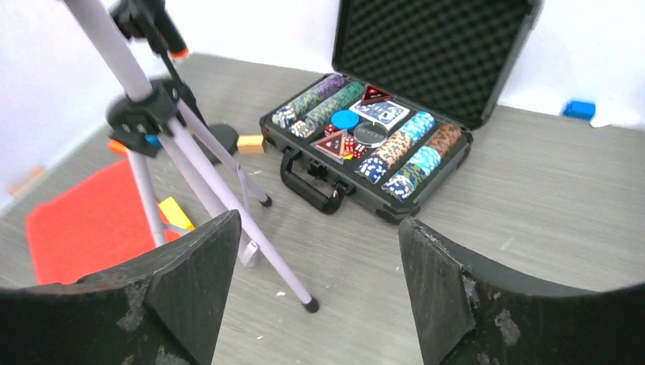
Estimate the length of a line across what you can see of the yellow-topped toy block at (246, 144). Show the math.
Real span ~ 5.5 cm
Edge pixels: (237, 145), (264, 144)
Apparent span = sqrt((264 - 237)**2 + (145 - 144)**2) = 27 px
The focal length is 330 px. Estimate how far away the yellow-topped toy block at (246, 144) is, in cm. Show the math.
Distance from the camera = focal length * real span / apparent span = 330 * 5.5 / 27 = 67.2 cm
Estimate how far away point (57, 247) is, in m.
0.559
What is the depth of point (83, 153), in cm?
70.7
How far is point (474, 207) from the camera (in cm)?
52.2
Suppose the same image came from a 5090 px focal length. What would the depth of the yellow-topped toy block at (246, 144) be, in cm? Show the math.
Distance from the camera = focal length * real span / apparent span = 5090 * 5.5 / 27 = 1036.9 cm
